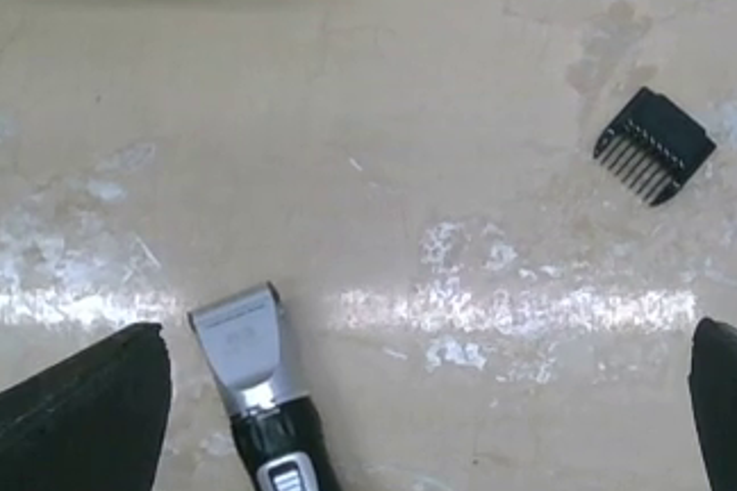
If you push the slim black hair clipper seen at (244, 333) toward the centre of the photo, on which side of it are you, right or left?
left
If the left half of the photo were blacked out, could you still see the slim black hair clipper?
no
Sweeping upward from the bottom border of the picture, would the slim black hair clipper be reached before the black guide comb?
yes
If the black guide comb were nudged away from the picture's centre line, which way would it travel, right or left?
right
Bucketing x into two bins where bin 0 is the left half, which does the black guide comb fall in, column 0 or column 1?
column 1
